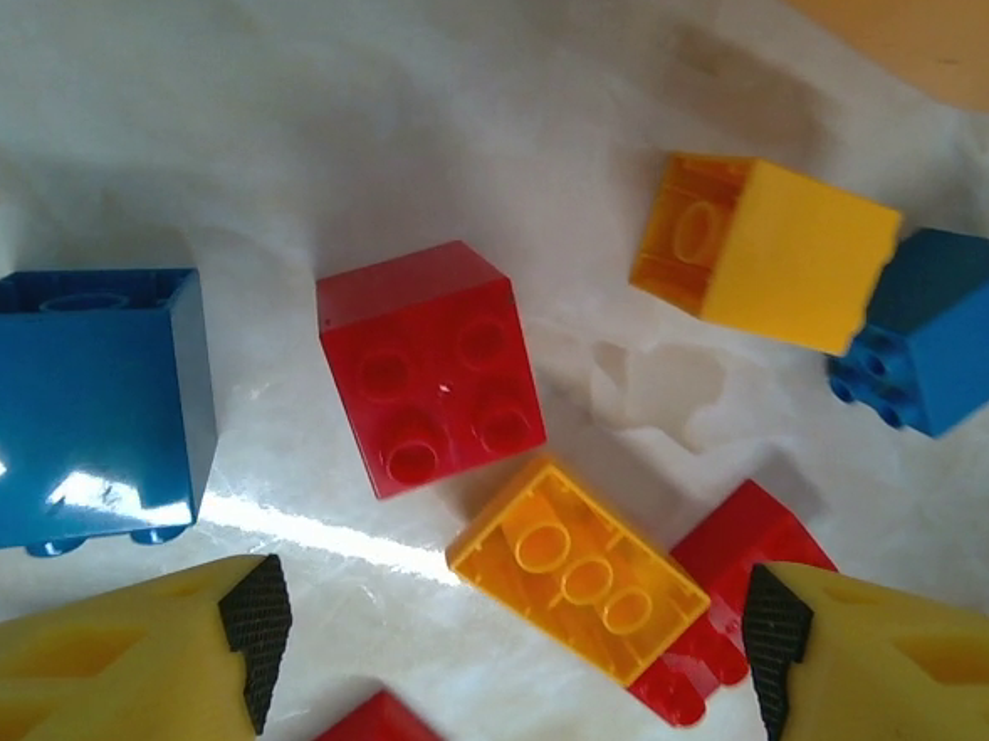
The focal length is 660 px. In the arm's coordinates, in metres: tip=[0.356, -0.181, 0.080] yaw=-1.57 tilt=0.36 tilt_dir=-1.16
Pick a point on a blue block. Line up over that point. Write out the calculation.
Blue block: at (86, 404)
Going straight down, the gripper lands at: (423, 416)
Gap right in the image ≈ -0.058 m
Gap up in the image ≈ 0.022 m
Image right, in the arm's axes = (cos(yaw), sin(yaw)) = (cos(-1.57), sin(-1.57)) = (0.001, -1.000)
Image up, in the arm's axes = (-sin(yaw), cos(yaw)) = (1.000, 0.001)
Move = gap right · image right + gap up · image up = -0.058 · (0.001, -1.000) + 0.022 · (1.000, 0.001) = (0.022, 0.058) m
Goal = tip + move = (0.356, -0.181) + (0.022, 0.058) = (0.378, -0.123) m
Length of the move = √(0.022² + 0.058²) = 0.062 m
Lined up to begin with (within 0.02 m)? 0.062 ≥ 0.02, so no
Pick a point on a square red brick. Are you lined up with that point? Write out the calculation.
Square red brick: at (425, 367)
Going straight down, the gripper lands at: (423, 416)
Gap right in the image ≈ -0.007 m
Gap up in the image ≈ 0.026 m
Image right, in the arm's axes = (cos(yaw), sin(yaw)) = (cos(-1.57), sin(-1.57)) = (0.001, -1.000)
Image up, in the arm's axes = (-sin(yaw), cos(yaw)) = (1.000, 0.001)
Move = gap right · image right + gap up · image up = -0.007 · (0.001, -1.000) + 0.026 · (1.000, 0.001) = (0.026, 0.007) m
Goal = tip + move = (0.356, -0.181) + (0.026, 0.007) = (0.382, -0.174) m
Length of the move = √(0.026² + 0.007²) = 0.027 m
Lined up (within 0.02 m)? 0.027 ≥ 0.02, so no
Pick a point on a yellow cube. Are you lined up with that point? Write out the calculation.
Yellow cube: at (791, 251)
Going straight down, the gripper lands at: (423, 416)
Gap right in the image ≈ 0.066 m
Gap up in the image ≈ 0.041 m
Image right, in the arm's axes = (cos(yaw), sin(yaw)) = (cos(-1.57), sin(-1.57)) = (0.001, -1.000)
Image up, in the arm's axes = (-sin(yaw), cos(yaw)) = (1.000, 0.001)
Move = gap right · image right + gap up · image up = 0.066 · (0.001, -1.000) + 0.041 · (1.000, 0.001) = (0.041, -0.066) m
Goal = tip + move = (0.356, -0.181) + (0.041, -0.066) = (0.397, -0.247) m
Length of the move = √(0.041² + (-0.066)²) = 0.078 m
Lined up (within 0.02 m)? 0.078 ≥ 0.02, so no
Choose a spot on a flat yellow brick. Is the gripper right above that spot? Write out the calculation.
Flat yellow brick: at (573, 572)
Going straight down, the gripper lands at: (423, 416)
Gap right in the image ≈ 0.030 m
Gap up in the image ≈ -0.036 m
Image right, in the arm's axes = (cos(yaw), sin(yaw)) = (cos(-1.57), sin(-1.57)) = (0.001, -1.000)
Image up, in the arm's axes = (-sin(yaw), cos(yaw)) = (1.000, 0.001)
Move = gap right · image right + gap up · image up = 0.030 · (0.001, -1.000) + (-0.036) · (1.000, 0.001) = (-0.036, -0.030) m
Goal = tip + move = (0.356, -0.181) + (-0.036, -0.030) = (0.320, -0.211) m
Length of the move = √((-0.036)² + (-0.030)²) = 0.047 m
Lined up (within 0.02 m)? 0.047 ≥ 0.02, so no
